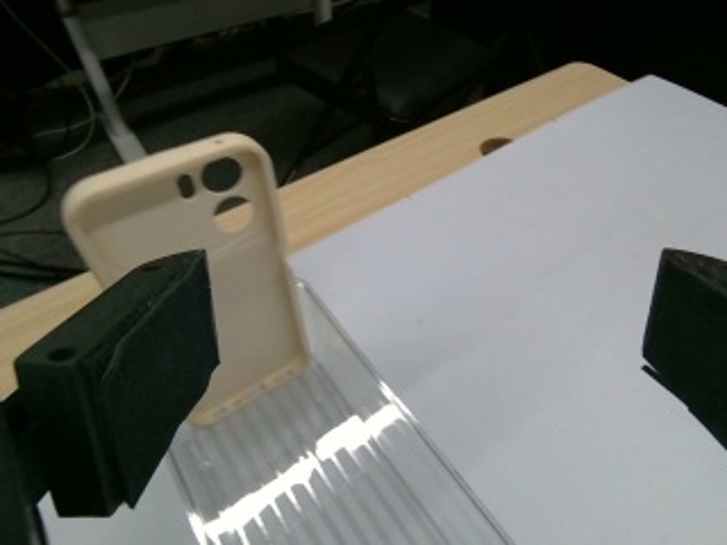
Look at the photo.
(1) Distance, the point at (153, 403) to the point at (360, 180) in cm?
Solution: 41.9 cm
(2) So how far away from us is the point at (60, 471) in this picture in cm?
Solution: 6.6 cm
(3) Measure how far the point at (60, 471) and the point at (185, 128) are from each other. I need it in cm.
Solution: 167.5 cm
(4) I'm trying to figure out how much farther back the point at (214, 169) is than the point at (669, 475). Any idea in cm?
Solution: 118.9 cm
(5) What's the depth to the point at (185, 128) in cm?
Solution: 158.6 cm
